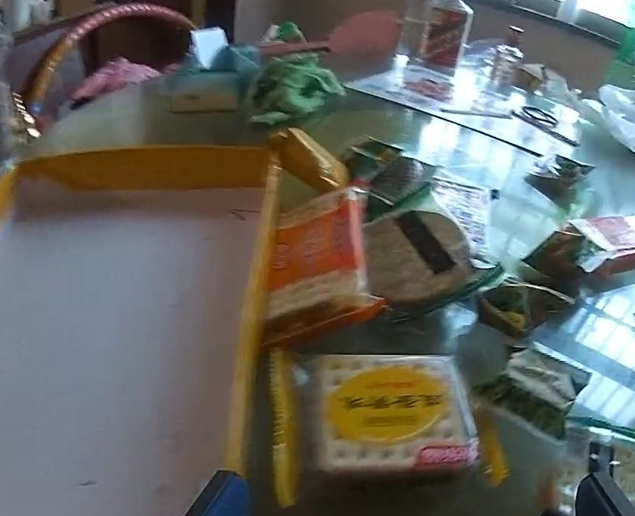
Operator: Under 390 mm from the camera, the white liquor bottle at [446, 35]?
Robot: No
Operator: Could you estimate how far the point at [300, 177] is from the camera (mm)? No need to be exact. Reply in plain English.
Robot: The point at [300, 177] appears at a camera distance of 291 mm.
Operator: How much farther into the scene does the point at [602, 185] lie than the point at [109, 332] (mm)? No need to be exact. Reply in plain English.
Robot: The range offset of the point at [602, 185] beyond the point at [109, 332] is 284 mm.
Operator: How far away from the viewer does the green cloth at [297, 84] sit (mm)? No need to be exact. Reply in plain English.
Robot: The z-distance from the camera to the green cloth at [297, 84] is 470 mm.
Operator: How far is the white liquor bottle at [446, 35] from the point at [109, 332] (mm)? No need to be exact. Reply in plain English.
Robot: A straight line from the white liquor bottle at [446, 35] to the point at [109, 332] would be 786 mm long.
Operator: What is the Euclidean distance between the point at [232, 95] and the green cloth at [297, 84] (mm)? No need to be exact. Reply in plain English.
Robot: The real-world distance between the point at [232, 95] and the green cloth at [297, 84] is approximately 69 mm.
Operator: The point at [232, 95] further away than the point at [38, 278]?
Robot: Yes
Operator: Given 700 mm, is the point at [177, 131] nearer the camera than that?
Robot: Yes
